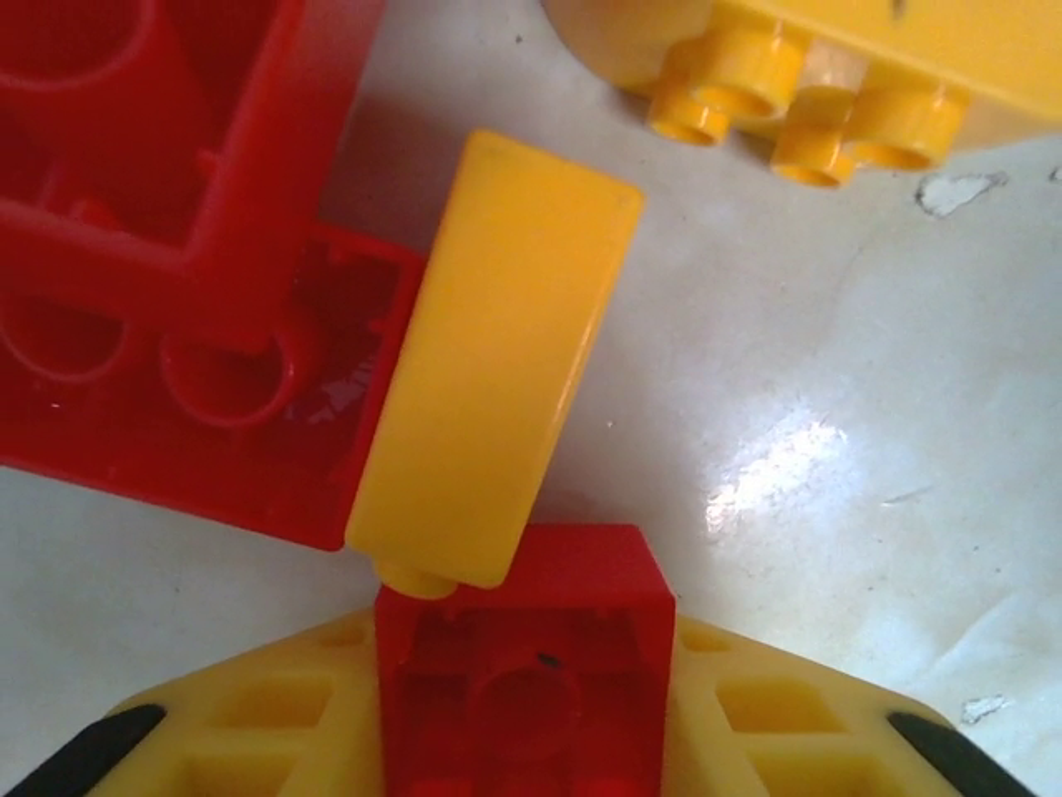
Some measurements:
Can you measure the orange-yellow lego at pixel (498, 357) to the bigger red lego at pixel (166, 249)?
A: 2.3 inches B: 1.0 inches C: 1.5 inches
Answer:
B
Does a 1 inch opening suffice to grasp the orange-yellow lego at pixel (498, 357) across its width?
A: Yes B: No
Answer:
A
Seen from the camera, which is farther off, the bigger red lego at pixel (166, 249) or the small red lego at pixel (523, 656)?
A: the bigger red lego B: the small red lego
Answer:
B
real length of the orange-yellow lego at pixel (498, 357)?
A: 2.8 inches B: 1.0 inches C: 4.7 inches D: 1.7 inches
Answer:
D
